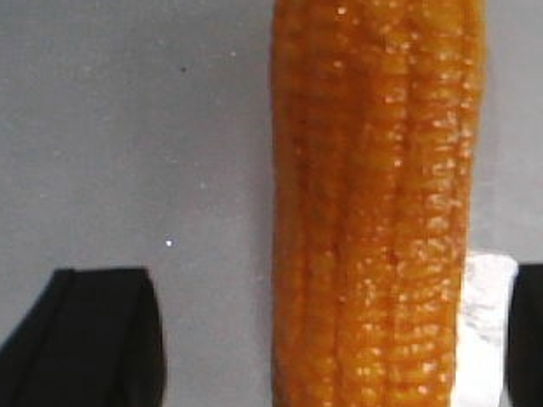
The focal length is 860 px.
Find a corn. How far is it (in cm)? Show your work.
Pixel: (379, 42)
Edges: (276, 219), (467, 219)
Span in pixels = 467 - 276 = 191 px
Actual span ≈ 3.6 cm
Depth = focal length × actual span / span in pixels = 860 × 3.6 / 191 = 16.2 cm
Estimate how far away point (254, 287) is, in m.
0.20
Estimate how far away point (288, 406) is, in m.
0.17
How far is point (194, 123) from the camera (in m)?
0.20
